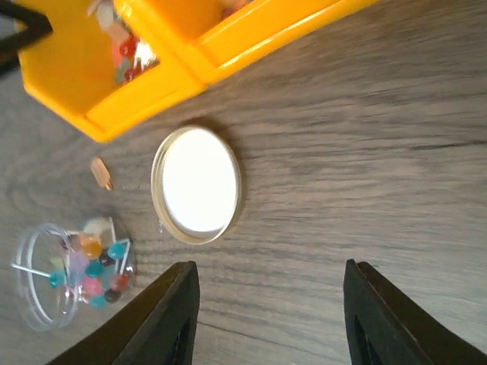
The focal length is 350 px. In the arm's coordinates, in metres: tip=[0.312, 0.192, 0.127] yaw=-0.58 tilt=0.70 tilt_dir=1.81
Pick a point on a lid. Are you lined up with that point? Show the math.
Lid: pixel (196, 175)
Going straight down, the gripper lands at: (378, 222)
Error right in the image ≈ -0.132 m
Error up in the image ≈ 0.023 m
Image right, in the arm's axes = (cos(yaw), sin(yaw)) = (cos(-0.58), sin(-0.58)) = (0.836, -0.548)
Image up, in the arm's axes = (-sin(yaw), cos(yaw)) = (0.548, 0.836)
Move = error right · image right + error up · image up = -0.132 · (0.836, -0.548) + 0.023 · (0.548, 0.836) = (-0.098, 0.092) m
New position = tip + move = (0.312, 0.192) + (-0.098, 0.092) = (0.214, 0.284) m
Distance to move = √((-0.098)² + 0.092²) = 0.134 m
Lined up (within 0.02 m)? 0.134 ≥ 0.02, so no
